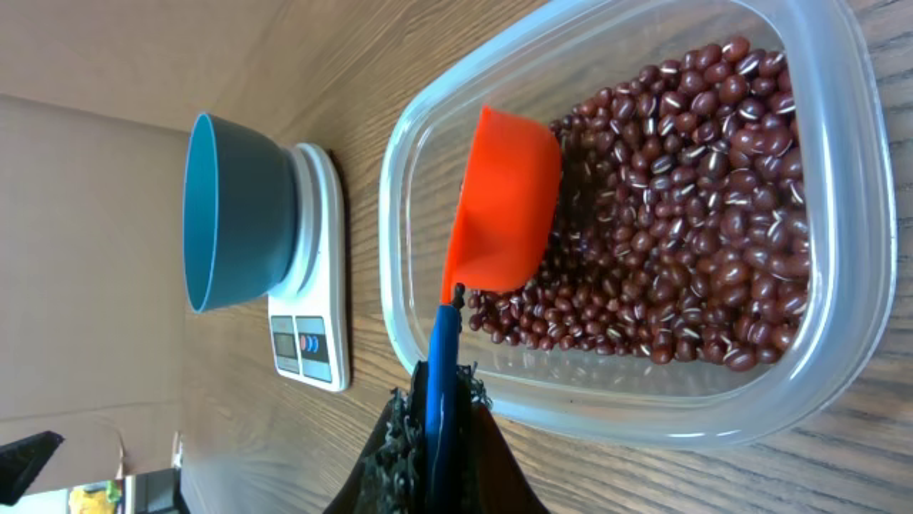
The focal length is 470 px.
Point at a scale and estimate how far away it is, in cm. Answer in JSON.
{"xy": [305, 300], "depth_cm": 40.4}
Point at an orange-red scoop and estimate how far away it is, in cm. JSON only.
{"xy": [508, 197], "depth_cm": 14.8}
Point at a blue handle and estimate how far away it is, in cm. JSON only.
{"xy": [438, 354], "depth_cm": 8.7}
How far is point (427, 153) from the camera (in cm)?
19.5
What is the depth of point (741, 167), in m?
0.123
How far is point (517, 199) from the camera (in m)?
0.149
